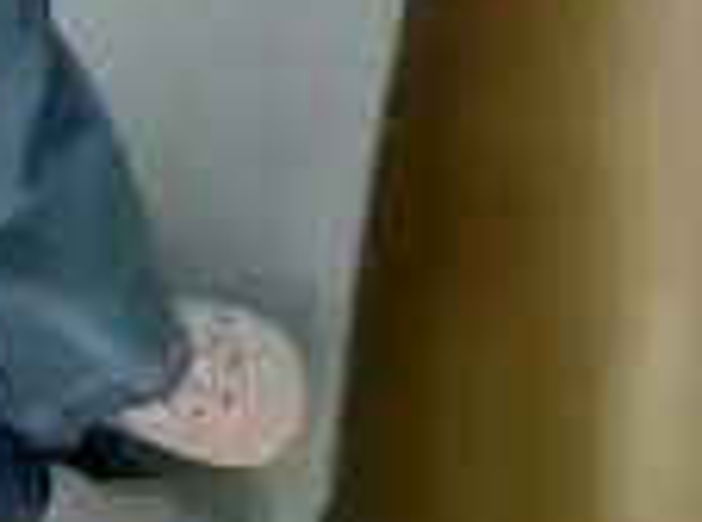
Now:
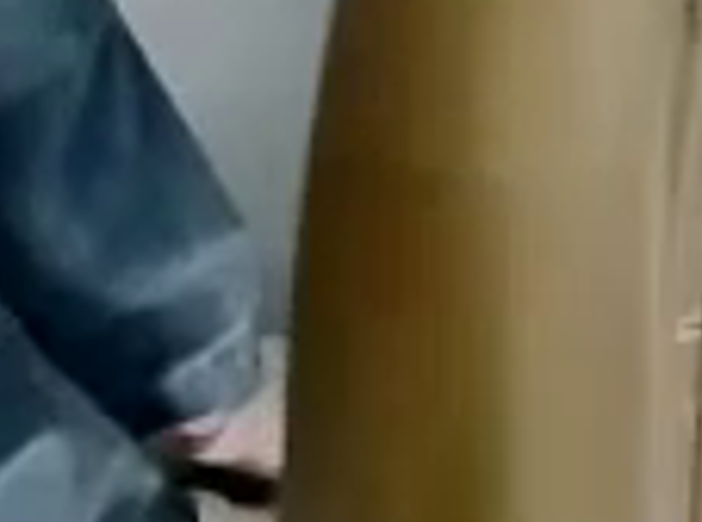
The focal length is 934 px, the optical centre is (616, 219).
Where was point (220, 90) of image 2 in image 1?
[169, 68]
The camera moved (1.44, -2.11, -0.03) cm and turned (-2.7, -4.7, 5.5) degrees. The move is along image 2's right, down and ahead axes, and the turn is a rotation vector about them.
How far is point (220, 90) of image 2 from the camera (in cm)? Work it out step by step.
Same point in image 1: (169, 68)
Lens distortion: too large to triangulate
Estimated depth ≈ 90.5 cm
